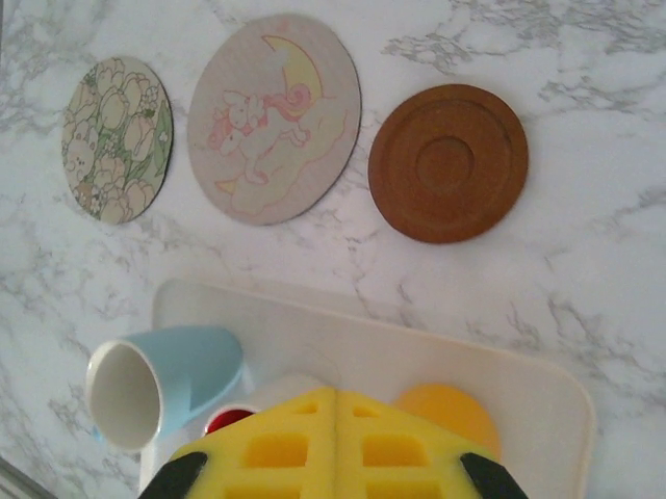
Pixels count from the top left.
Measured across, the round brown wooden coaster near (447,168) comes to 10.8cm.
The round brown wooden coaster near (447,168) and the tray near (542,411) are 17.2cm apart.
